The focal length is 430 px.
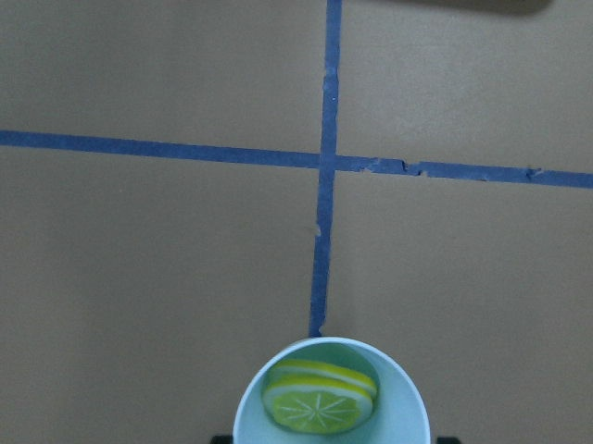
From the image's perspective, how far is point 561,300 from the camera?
258 millimetres

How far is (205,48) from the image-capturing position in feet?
0.910

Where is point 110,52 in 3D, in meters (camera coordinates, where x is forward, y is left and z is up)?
(0.276, 0.120, 0.109)

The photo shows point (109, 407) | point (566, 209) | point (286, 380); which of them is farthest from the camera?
point (566, 209)

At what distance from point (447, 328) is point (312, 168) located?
0.126 meters

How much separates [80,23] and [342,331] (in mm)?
258

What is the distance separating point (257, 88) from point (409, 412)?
204 millimetres

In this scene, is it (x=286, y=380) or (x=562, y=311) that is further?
(x=562, y=311)

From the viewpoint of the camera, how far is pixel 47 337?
248 mm

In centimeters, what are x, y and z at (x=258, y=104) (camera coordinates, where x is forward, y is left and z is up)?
(27.2, 2.5, 7.4)

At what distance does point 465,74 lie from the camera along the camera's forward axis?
0.279 metres

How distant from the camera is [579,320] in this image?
0.257 meters

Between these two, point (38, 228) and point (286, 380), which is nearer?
point (286, 380)

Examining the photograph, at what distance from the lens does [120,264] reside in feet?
0.839

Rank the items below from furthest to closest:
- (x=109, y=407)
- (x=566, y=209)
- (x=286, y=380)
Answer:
(x=566, y=209) → (x=109, y=407) → (x=286, y=380)

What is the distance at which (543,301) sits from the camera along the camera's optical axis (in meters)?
0.258

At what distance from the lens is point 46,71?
0.273m

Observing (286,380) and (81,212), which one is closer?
(286,380)

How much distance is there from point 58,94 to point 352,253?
0.210m

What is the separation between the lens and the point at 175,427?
0.242 m

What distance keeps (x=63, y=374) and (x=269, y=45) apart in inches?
9.28

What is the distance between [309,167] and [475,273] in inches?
4.73

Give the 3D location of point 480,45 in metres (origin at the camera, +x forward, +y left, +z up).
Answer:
(0.282, -0.121, 0.116)
